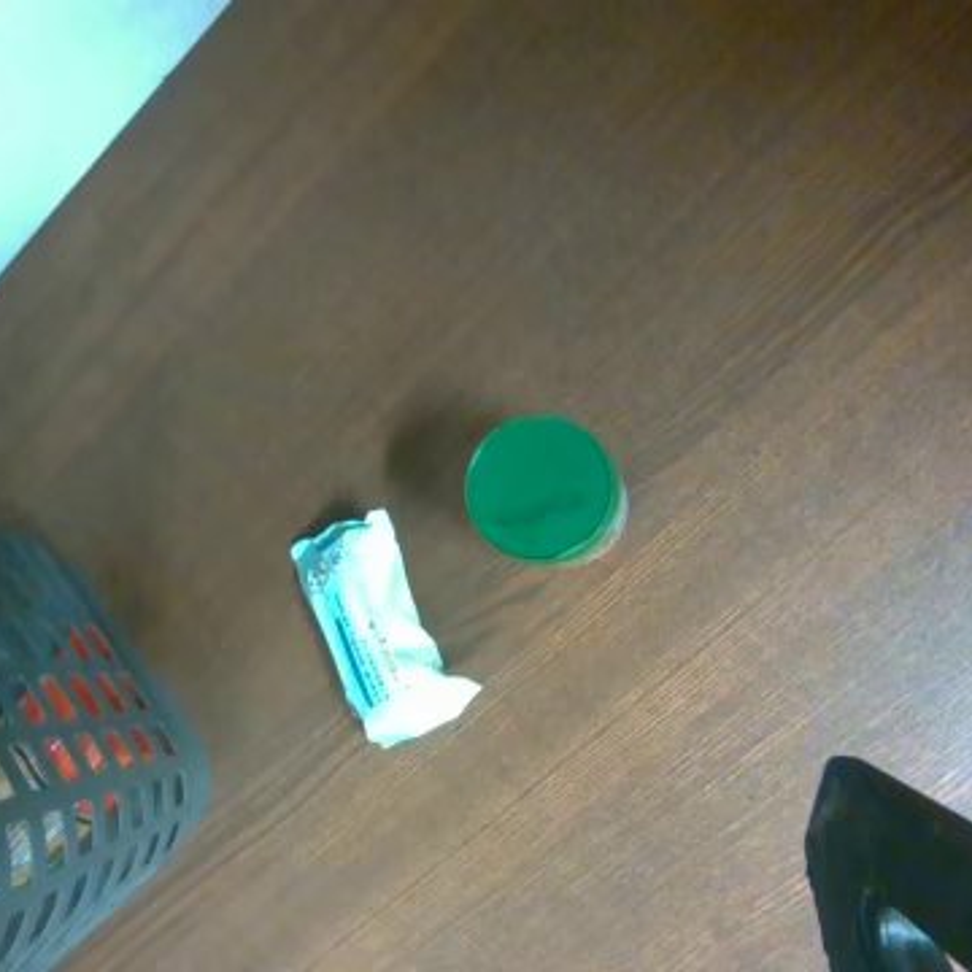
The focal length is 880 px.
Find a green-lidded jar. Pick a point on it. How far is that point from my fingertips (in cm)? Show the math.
Where the fingertips would meet: pixel (362, 804), depth ≈ 9.5 cm
Green-lidded jar: pixel (544, 490), depth ≈ 38.9 cm
Ahead = object depth - fingertip depth = 38.9 - 9.5 = 29.4 cm
Right of the fingertips ≈ 8.0 cm
Down from the fingertips ≈ -3.2 cm
Distance = √(ahead² + right² + down²) = √(29.4² + 8.0² + (-3.2)²) = 30.6 cm
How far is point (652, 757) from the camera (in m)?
0.438
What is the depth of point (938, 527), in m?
0.406
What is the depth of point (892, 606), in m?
0.409
